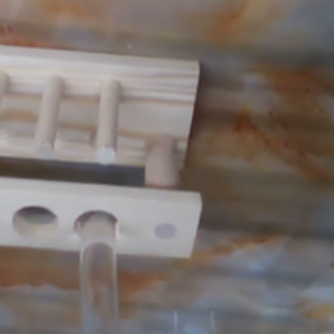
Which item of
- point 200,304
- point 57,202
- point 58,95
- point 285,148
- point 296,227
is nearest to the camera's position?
point 57,202

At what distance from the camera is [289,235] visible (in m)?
0.441

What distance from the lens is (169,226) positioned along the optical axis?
12.67 inches

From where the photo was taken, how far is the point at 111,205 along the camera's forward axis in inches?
12.35

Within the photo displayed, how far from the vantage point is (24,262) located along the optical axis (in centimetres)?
44.6

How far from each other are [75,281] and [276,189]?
0.147 metres

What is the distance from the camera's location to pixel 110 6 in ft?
1.127

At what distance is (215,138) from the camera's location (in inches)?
15.51

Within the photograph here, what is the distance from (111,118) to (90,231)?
0.055 meters

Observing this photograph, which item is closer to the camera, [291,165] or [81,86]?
[81,86]

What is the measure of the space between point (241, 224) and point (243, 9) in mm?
143

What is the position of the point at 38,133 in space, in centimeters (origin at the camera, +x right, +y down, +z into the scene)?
(-5.8, -1.5, 30.7)

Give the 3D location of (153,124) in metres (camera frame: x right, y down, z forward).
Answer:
(-0.007, -0.023, 0.371)

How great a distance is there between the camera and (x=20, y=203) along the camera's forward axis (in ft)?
1.019

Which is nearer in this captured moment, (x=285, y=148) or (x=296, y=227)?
(x=285, y=148)

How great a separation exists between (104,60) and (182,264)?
162 mm

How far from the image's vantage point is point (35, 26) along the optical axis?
347 millimetres
